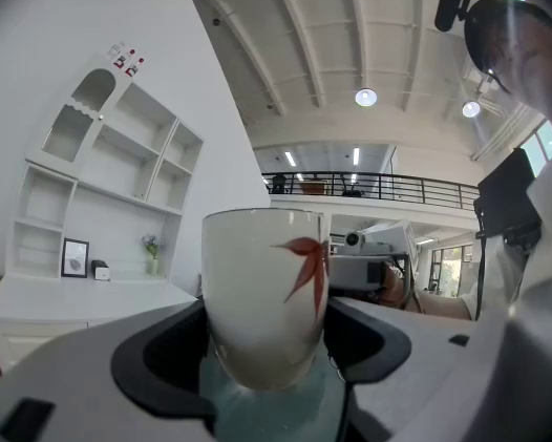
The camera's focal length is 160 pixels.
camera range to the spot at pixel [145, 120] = 2.8 ft
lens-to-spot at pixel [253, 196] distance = 8.3 ft
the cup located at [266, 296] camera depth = 0.2 ft
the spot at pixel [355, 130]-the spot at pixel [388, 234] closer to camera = the spot at pixel [388, 234]
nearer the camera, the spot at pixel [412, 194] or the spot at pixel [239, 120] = the spot at pixel [239, 120]
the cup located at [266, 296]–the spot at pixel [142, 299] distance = 3.4 ft
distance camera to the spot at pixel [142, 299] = 2.2 ft
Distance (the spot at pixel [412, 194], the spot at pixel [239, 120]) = 16.9 ft
